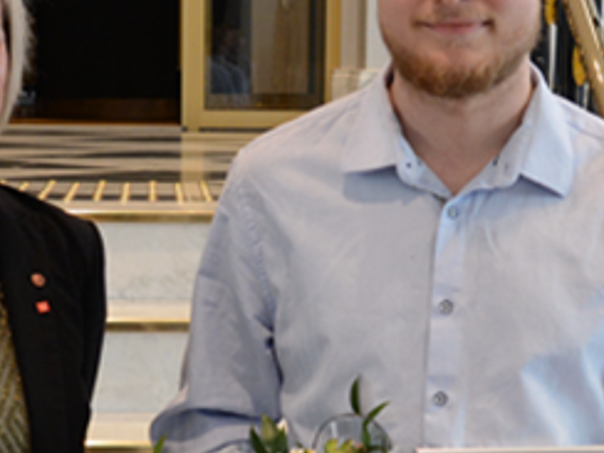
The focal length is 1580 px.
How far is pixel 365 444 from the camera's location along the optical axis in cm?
126

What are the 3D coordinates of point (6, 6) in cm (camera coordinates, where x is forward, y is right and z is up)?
(167, -31, 23)

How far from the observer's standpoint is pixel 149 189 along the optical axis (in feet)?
16.4

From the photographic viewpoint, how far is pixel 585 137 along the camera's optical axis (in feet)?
5.06

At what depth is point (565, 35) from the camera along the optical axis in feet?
12.2

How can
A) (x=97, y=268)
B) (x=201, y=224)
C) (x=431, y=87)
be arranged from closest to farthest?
(x=431, y=87), (x=97, y=268), (x=201, y=224)

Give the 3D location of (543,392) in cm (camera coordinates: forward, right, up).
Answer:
(147, 22, -15)

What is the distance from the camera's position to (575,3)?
129 inches

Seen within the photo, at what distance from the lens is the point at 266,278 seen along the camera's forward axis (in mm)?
1572

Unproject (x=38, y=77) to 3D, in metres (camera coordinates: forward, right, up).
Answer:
(12.81, -2.13, 1.20)

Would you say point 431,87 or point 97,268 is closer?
point 431,87

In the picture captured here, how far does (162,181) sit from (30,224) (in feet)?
11.8

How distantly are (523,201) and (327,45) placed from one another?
22.3 ft

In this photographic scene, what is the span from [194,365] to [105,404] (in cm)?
210

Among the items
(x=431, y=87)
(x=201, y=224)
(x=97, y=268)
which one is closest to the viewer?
(x=431, y=87)

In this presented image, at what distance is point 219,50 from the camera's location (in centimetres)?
858

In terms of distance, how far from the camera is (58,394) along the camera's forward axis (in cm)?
164

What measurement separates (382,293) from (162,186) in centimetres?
365

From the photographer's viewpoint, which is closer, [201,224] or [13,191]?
[13,191]

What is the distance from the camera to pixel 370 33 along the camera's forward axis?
22.5 ft

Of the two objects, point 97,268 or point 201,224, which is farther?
point 201,224

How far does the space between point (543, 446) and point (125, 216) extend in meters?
2.78

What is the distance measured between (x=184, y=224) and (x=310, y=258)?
8.52 feet
